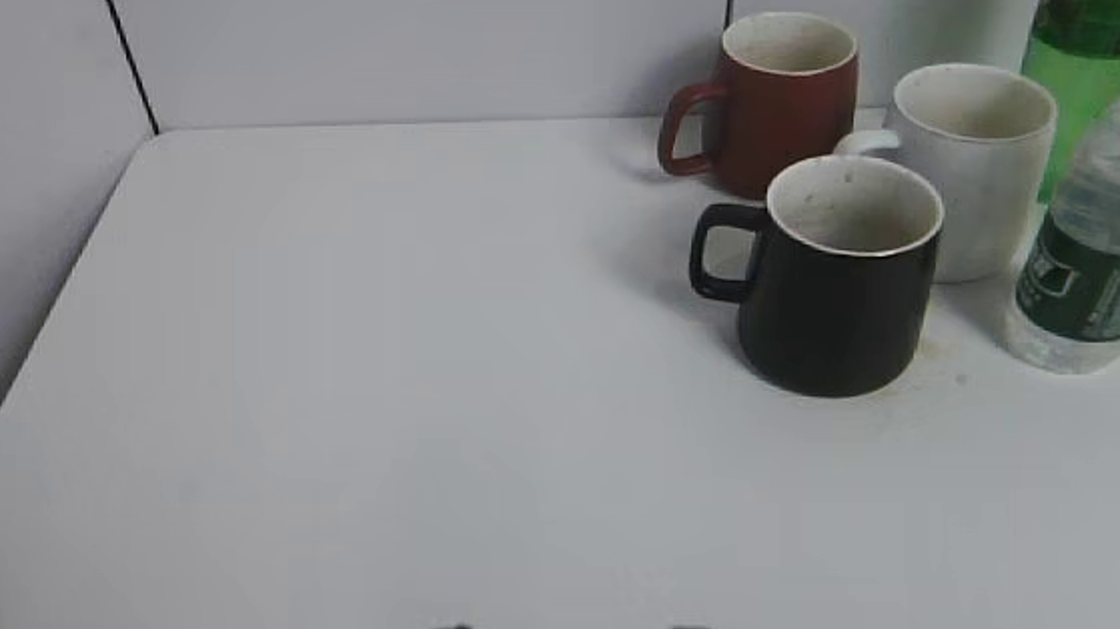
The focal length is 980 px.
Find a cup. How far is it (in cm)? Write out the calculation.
Position in the image: (782, 85)
Opposite edges: (704, 82), (849, 128)
Size in pixels = √((849 - 704)² + (128 - 82)²) = 152 px
Physical size ≈ 9.1 cm
Depth = focal length · physical size / size in pixels = 980 · 9.1 / 152 = 58.7 cm
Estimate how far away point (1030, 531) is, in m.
0.433
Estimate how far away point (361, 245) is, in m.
0.593
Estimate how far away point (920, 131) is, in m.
0.508
